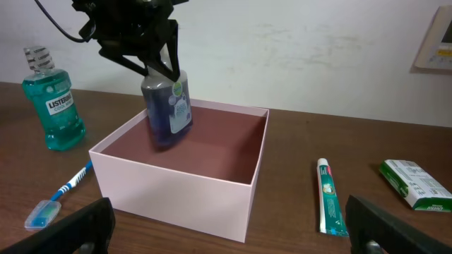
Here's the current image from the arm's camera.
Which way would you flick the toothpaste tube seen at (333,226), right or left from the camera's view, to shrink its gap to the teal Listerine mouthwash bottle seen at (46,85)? Left
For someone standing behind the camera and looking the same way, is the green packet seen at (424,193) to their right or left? Right
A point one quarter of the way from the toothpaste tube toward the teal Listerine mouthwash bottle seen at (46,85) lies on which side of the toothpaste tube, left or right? Left
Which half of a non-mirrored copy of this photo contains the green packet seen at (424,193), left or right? Right
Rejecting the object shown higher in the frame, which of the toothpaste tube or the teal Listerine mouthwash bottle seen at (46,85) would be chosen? The toothpaste tube
